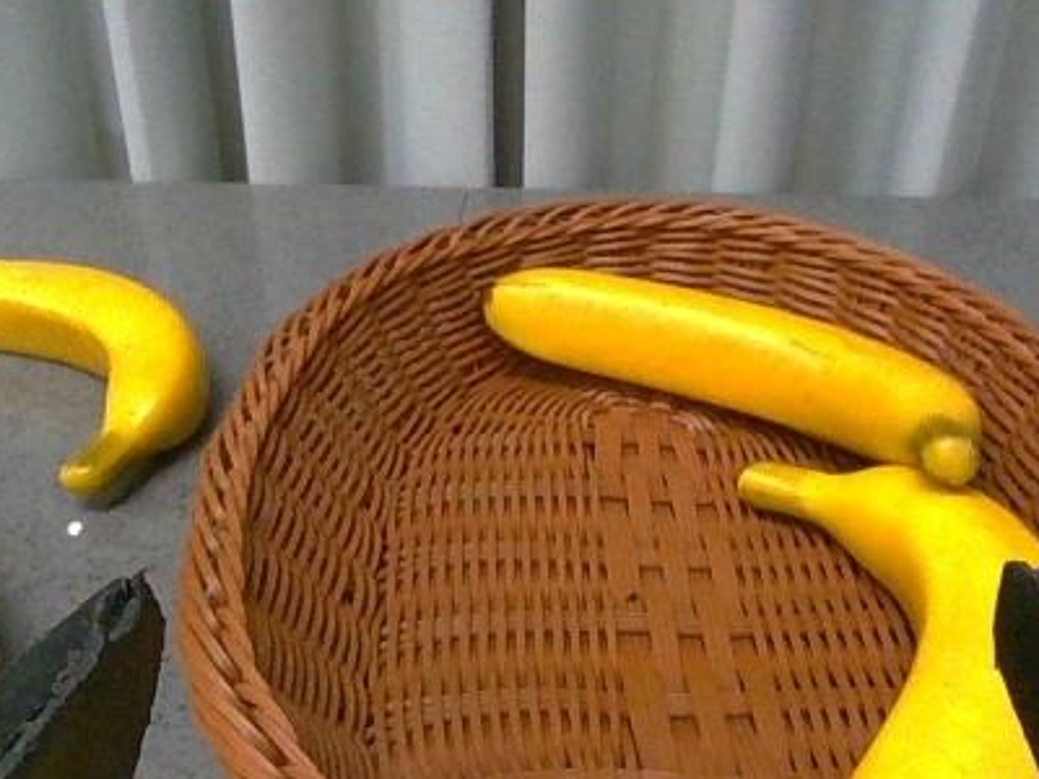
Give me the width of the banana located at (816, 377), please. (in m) approx. 0.038 m
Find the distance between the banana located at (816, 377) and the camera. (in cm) approx. 35.5 cm
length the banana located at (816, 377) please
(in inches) approx. 7.0 in
